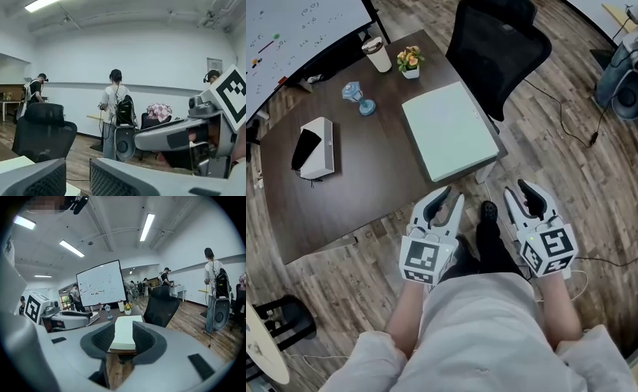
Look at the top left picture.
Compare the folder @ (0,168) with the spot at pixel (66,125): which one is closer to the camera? folder @ (0,168)
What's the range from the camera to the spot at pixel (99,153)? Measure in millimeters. 1988
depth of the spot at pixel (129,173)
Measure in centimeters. 7.2
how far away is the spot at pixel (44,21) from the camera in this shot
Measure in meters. 2.495
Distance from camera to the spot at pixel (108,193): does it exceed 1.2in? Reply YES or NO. YES.
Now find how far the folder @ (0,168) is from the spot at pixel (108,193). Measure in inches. 18.5
